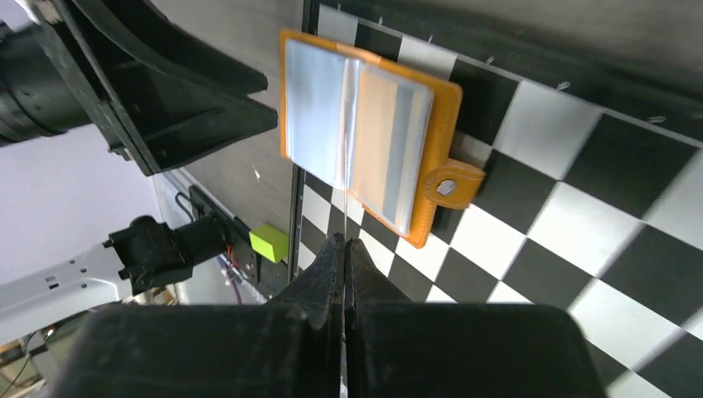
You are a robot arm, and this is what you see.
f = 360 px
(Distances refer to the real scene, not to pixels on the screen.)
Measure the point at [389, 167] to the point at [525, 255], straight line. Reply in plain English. Around 9.0 cm.
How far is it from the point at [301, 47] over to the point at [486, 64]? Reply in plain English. My estimate is 12.9 cm.
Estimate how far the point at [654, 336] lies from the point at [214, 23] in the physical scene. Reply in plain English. 43.2 cm or so.
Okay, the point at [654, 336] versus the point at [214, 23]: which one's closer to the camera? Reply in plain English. the point at [654, 336]
